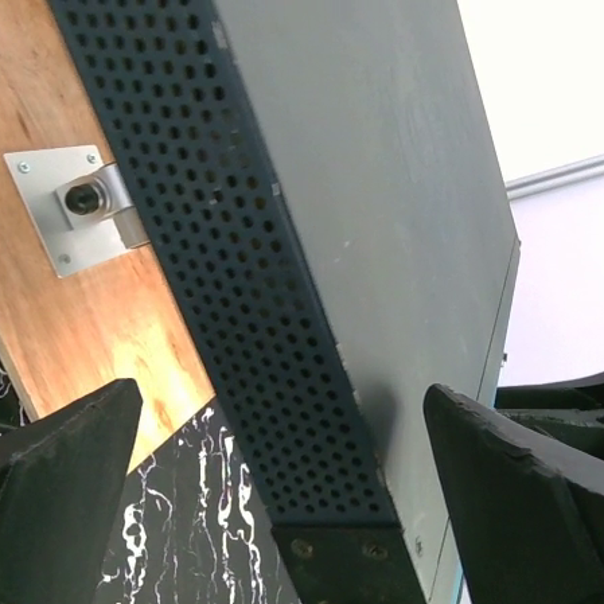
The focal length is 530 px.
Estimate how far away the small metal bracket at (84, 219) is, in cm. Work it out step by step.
Actual span: about 9.9 cm
Opposite edges: (54, 149), (103, 261)
Span in pixels = sqrt((103 - 54)^2 + (261 - 149)^2) = 122 px
Depth = focal length * actual span / span in pixels = 530 * 9.9 / 122 = 43.0 cm
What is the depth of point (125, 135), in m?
0.13
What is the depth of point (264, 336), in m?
0.13
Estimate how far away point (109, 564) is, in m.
0.42
